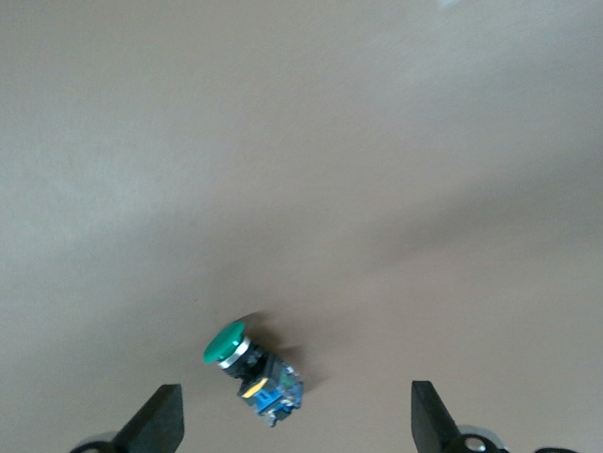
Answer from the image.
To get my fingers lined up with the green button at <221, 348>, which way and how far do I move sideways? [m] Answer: For the green button at <221, 348>: 0.063 m left.
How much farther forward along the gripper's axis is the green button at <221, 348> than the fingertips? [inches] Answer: 4.4 in forward.
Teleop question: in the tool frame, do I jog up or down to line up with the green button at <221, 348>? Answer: Shift down.
